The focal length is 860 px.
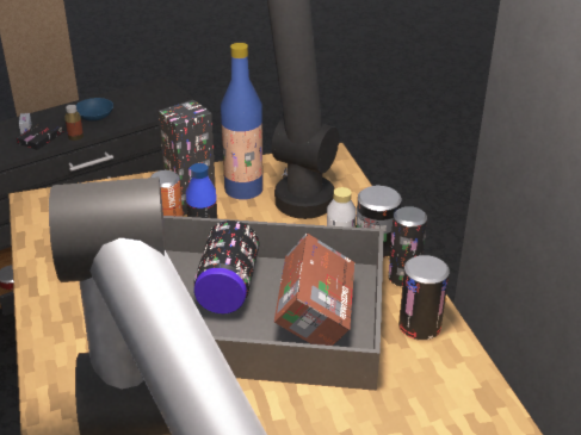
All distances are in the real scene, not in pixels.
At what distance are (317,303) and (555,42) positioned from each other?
27.95 inches

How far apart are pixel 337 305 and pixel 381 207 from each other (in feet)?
0.73

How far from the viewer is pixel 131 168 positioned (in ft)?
8.90

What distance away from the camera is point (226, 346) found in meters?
1.24

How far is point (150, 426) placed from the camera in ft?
3.27

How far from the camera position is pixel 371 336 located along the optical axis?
1353 mm

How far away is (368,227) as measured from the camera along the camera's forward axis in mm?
1482

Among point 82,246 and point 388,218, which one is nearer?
point 82,246

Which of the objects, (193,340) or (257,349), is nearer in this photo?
(193,340)

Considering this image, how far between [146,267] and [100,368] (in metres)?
0.17

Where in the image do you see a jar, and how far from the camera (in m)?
(227,267), 1.336 m

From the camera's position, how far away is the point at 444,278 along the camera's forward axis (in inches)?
50.73

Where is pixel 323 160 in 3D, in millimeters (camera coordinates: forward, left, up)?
(1563, -60, 103)

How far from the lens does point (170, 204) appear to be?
1491 mm

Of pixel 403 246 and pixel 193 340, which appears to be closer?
pixel 193 340

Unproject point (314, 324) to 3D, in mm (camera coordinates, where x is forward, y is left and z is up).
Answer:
(1292, -36, -160)

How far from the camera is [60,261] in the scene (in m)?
0.90

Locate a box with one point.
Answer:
(315,292)

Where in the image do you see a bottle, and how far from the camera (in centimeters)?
[241, 130], 158.3 centimeters

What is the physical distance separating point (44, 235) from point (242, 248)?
0.42m
